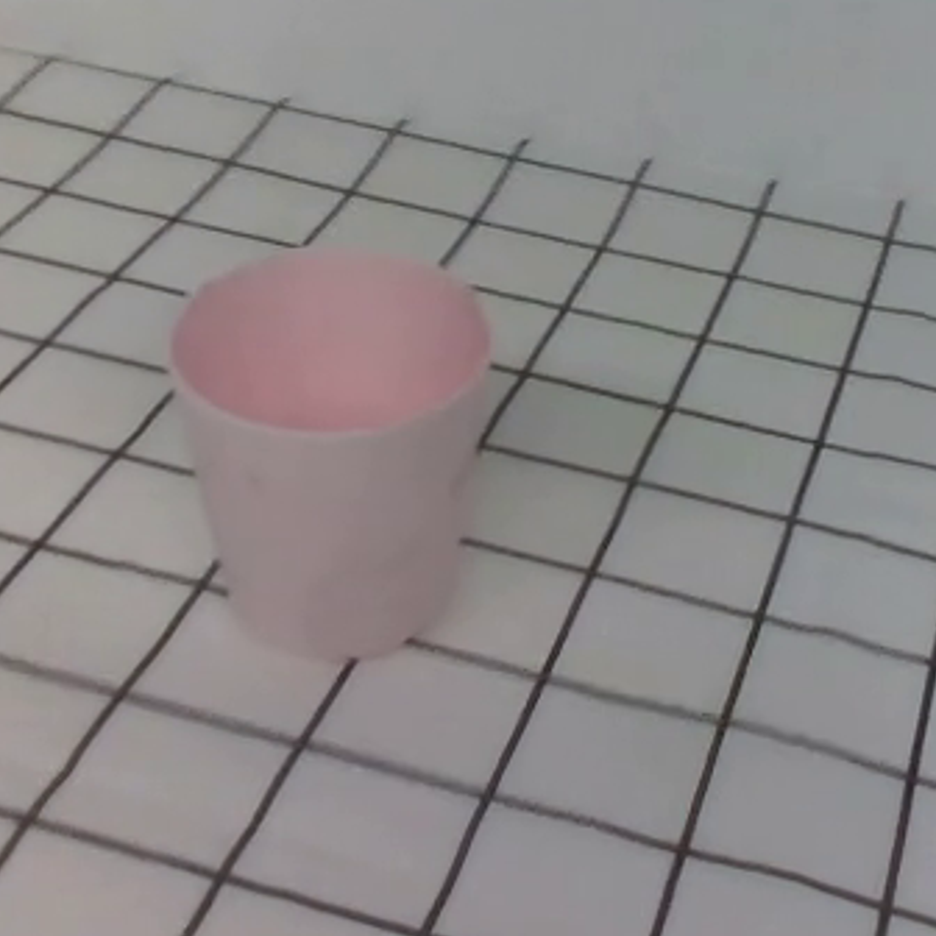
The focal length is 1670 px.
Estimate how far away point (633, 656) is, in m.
0.436
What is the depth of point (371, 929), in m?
0.367
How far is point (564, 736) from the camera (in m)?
0.413
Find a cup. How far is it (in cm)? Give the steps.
Pixel: (327, 366)
Opposite edges: (330, 249), (330, 656)
Span in pixels = 656 - 249 = 407 px
Actual span ≈ 10.4 cm
Depth = focal length × actual span / span in pixels = 1670 × 10.4 / 407 = 42.7 cm
